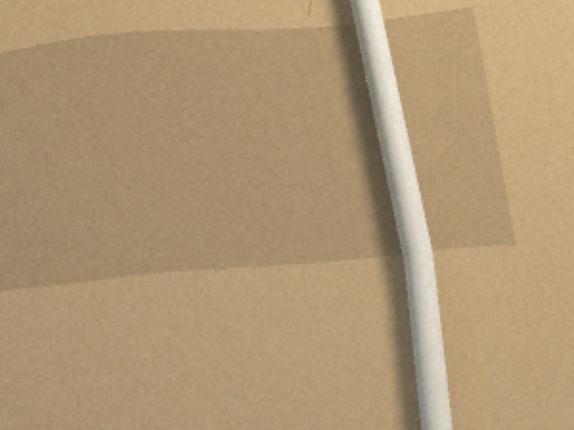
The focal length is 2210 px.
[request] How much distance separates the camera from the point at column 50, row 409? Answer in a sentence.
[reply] I'd say 45.0 cm.
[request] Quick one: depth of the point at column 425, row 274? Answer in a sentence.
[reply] The camera is 45.4 cm from the point at column 425, row 274.
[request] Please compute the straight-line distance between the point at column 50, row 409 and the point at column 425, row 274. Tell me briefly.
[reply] Roughly 8.1 cm in a straight line.
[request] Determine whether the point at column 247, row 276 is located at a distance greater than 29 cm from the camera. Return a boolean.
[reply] True
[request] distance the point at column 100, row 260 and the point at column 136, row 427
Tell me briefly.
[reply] roughly 3.7 cm
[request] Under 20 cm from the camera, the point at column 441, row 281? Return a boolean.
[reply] False
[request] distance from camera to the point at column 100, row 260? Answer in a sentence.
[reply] I'd estimate 46.2 cm.
